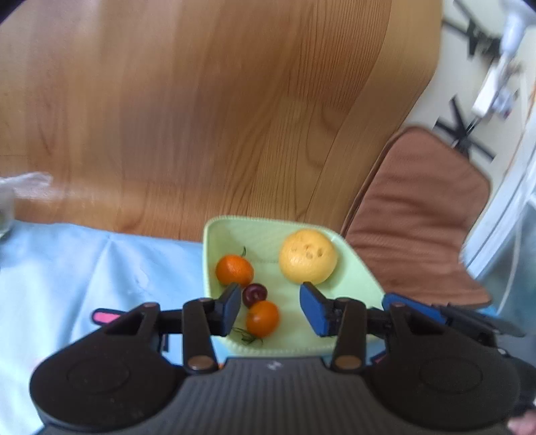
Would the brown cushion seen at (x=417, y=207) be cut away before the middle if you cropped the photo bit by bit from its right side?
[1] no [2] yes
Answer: [2]
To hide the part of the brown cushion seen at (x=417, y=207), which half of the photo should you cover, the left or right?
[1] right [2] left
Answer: [1]
